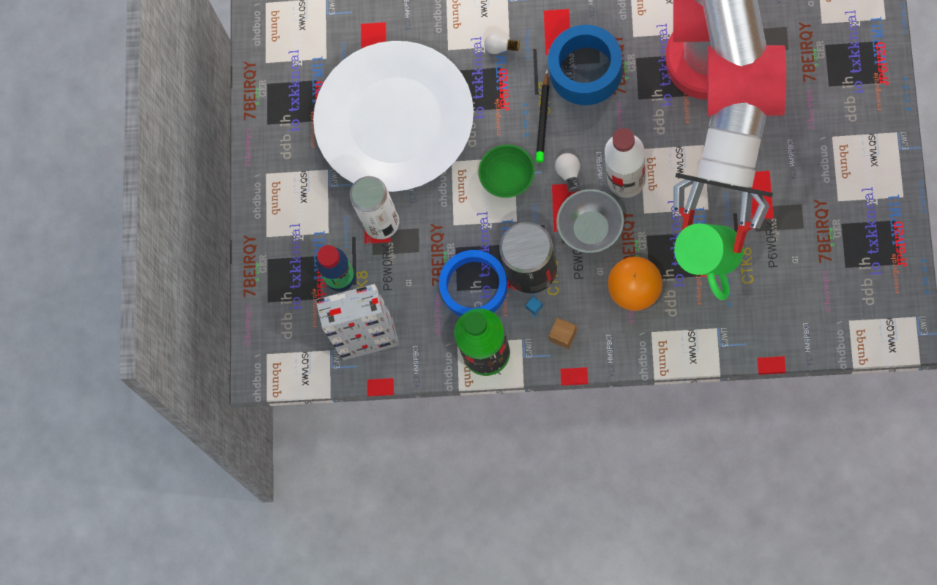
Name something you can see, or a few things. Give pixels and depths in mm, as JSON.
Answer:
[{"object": "bottle", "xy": [625, 164], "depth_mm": 2688}]

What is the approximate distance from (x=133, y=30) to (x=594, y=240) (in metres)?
0.72

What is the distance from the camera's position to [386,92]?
113.76 inches

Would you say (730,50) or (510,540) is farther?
(510,540)

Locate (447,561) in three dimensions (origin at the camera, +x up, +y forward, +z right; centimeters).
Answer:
(-47.4, 341.7, -3.7)

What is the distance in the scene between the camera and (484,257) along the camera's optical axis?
9.125ft

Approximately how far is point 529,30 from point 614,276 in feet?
1.40

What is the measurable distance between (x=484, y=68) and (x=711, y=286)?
0.52 metres

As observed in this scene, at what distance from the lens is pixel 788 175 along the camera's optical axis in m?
2.79

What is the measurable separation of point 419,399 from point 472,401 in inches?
3.81

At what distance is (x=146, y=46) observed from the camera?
275.4 centimetres

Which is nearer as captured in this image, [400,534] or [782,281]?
[782,281]

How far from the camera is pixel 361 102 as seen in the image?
2889mm

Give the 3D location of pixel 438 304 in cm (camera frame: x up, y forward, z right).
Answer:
(-1.7, 279.4, -4.4)

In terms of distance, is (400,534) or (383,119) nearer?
(383,119)

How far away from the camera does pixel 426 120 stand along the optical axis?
9.419 feet

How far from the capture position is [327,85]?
2.88 meters

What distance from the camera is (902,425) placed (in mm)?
3403
